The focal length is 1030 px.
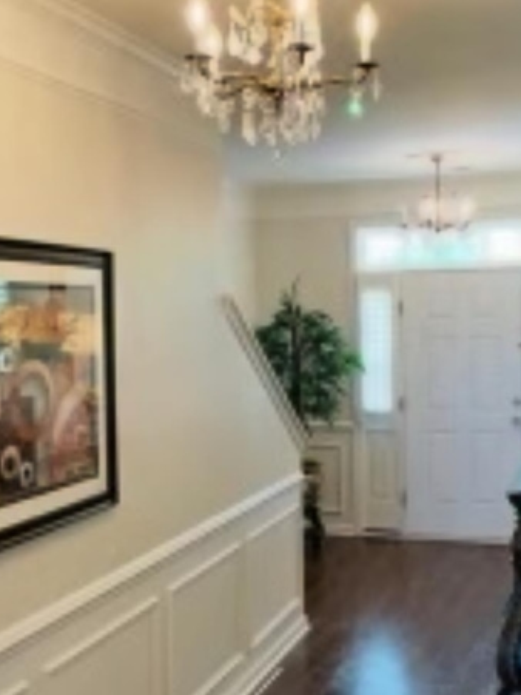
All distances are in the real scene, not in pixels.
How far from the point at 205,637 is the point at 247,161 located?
3.34m

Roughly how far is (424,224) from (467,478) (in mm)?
1981

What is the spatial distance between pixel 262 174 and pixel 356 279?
3.50 feet

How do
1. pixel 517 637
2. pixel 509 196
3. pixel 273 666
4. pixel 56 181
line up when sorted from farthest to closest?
pixel 509 196 > pixel 273 666 > pixel 517 637 > pixel 56 181

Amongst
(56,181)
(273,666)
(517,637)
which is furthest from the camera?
(273,666)

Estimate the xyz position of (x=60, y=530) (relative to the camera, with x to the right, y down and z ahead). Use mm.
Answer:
(-593, 546, 3050)

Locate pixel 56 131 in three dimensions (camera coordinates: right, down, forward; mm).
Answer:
(-606, -640, 3087)

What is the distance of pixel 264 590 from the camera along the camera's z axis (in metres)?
4.85

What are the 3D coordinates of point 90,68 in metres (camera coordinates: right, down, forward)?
(-0.54, -0.88, 3.29)

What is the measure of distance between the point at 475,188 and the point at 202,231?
3.59 meters

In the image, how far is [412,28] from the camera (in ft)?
11.3

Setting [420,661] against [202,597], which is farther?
[420,661]

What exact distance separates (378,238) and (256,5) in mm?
5361

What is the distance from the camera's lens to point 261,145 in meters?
5.88

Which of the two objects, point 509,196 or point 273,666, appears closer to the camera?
point 273,666

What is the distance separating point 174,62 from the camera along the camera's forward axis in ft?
12.5

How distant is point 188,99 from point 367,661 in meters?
2.75

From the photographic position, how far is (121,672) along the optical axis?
340cm

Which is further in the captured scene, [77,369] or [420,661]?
[420,661]

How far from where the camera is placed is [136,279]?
11.7 feet

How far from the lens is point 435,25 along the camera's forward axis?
11.2 feet

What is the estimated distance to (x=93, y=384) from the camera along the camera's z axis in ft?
10.5

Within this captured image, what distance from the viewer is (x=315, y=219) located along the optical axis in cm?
774
